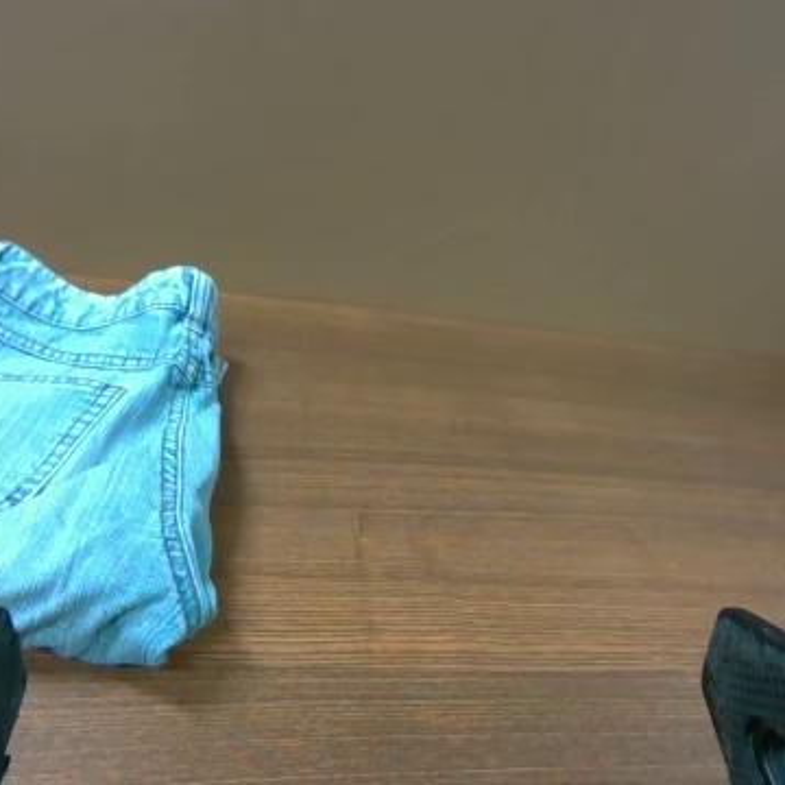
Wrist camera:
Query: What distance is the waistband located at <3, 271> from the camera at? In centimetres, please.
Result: 42.7
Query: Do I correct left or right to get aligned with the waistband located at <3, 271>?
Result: left
